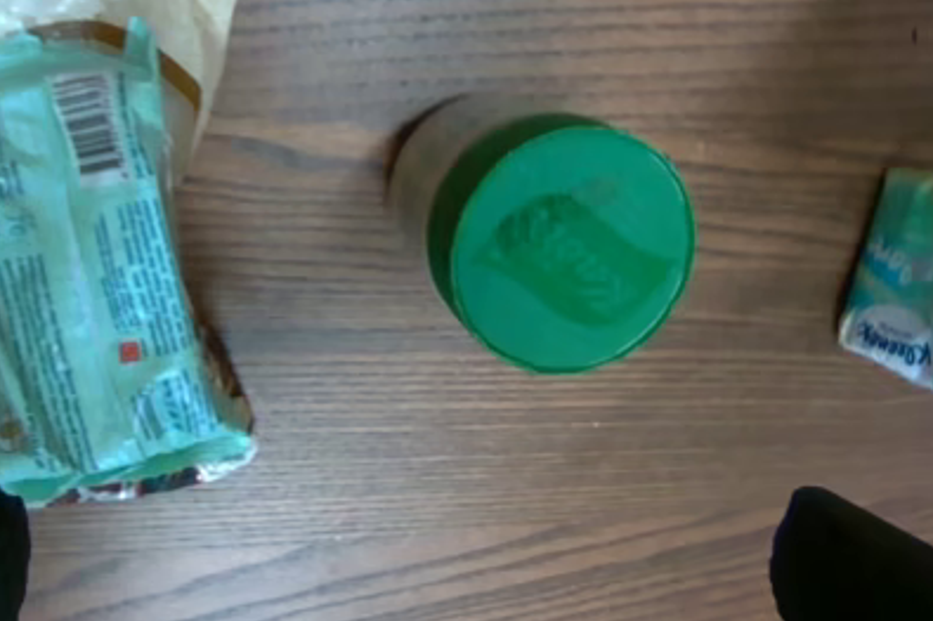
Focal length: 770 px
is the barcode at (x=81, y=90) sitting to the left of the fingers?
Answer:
yes
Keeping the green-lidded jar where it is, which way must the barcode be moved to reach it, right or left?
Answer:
right
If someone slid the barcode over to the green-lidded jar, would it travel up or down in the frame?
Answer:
down
